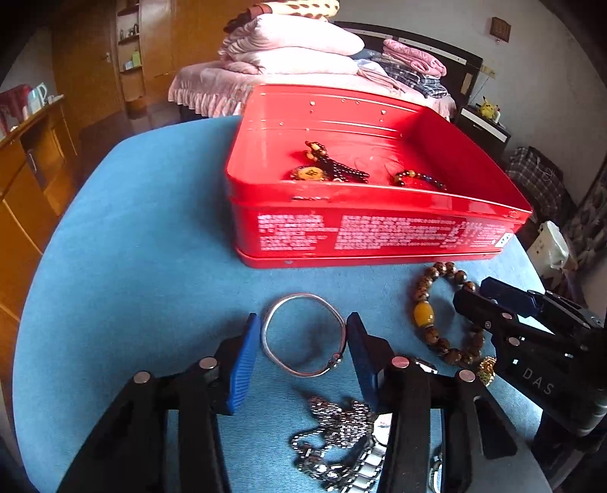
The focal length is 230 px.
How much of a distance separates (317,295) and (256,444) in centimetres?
9.4

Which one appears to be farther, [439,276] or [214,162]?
[214,162]

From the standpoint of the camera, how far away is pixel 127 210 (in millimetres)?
171

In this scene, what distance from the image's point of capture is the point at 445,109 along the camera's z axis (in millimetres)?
1342

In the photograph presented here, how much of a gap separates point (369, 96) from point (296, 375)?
317 millimetres

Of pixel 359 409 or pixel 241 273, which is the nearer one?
pixel 359 409

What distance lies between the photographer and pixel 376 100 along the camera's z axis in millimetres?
247

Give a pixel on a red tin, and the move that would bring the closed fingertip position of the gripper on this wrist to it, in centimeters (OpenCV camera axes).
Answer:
(372,235), offset (4.0, -4.8, 0.0)

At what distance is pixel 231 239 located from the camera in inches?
6.32

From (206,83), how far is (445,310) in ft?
4.860

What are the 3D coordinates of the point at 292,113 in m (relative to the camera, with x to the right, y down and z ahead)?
(-0.014, -0.187, 0.259)

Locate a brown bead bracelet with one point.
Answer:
[436,315]

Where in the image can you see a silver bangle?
(304, 334)

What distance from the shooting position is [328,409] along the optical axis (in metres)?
0.096

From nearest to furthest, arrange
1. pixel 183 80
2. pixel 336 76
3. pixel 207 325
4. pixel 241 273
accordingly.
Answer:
pixel 207 325
pixel 241 273
pixel 336 76
pixel 183 80

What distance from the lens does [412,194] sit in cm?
10.7

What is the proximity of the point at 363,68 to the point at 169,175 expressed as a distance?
143.9 centimetres

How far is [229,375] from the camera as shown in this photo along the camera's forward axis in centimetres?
6.8

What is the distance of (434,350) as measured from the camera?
4.73 inches

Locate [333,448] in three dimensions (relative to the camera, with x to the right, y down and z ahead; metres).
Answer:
(0.015, 0.096, 0.088)
